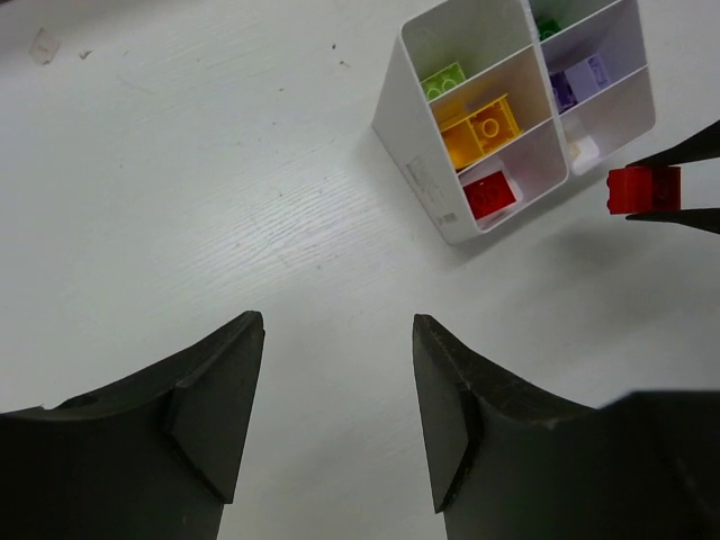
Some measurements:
Guess how far the green lego at <548, 25> is from the lens.
15.6 inches.
Along the viewing direction, how far away is pixel <575, 369>?
16.1 inches.
Give me the depth of the yellow-green lego at <444, 79>.
14.8 inches.
Pixel <147, 496> and pixel <527, 282>: which of them is farther from the lens?
Pixel <527, 282>.
When you look at this photo, can you tell me which of the two, pixel <385, 385> or pixel <230, 408>, is positioned farther away from the camera that took it?
Pixel <385, 385>.
